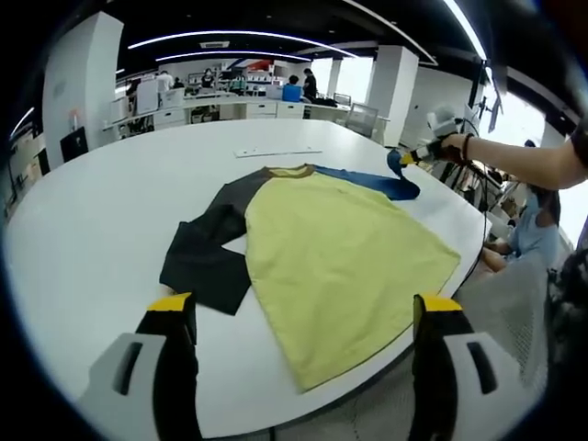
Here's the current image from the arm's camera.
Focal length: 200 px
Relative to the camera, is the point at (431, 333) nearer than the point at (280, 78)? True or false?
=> True
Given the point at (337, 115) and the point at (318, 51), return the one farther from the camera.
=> That would be the point at (318, 51).
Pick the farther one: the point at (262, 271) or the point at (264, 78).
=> I'd go with the point at (264, 78).
